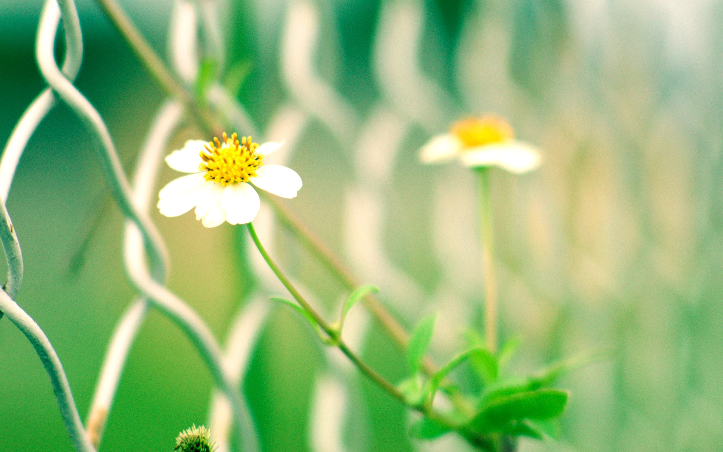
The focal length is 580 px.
- the white flower at <225, 181> vs the green leaf at <520, 408> nearer: the white flower
- the white flower at <225, 181> len: 2.5 cm
- d(the white flower at <225, 181>, the curved wire at <141, 303>): 5.2 cm
